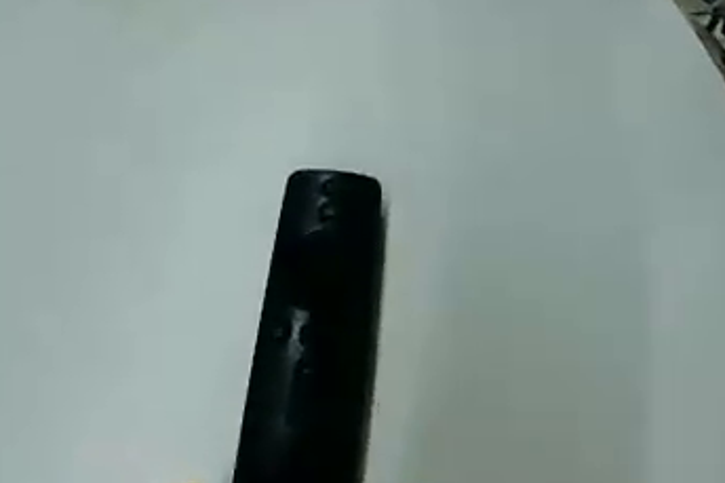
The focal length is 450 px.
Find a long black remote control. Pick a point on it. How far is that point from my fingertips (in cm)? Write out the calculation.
Where the fingertips would meet: at (289, 442), depth ≈ 12.4 cm
Long black remote control: at (310, 382), depth ≈ 13.8 cm
Forward = object depth - fingertip depth = 13.8 - 12.4 = 1.4 cm
Right of the fingertips ≈ 0.7 cm
Down from the fingertips ≈ -1.5 cm
Straight-line distance = sqrt(forward^2 + right^2 + down^2) = sqrt(1.4^2 + 0.7^2 + (-1.5)^2) = 2.2 cm
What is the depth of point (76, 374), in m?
0.152
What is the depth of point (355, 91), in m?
0.205
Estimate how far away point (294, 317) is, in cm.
14.7
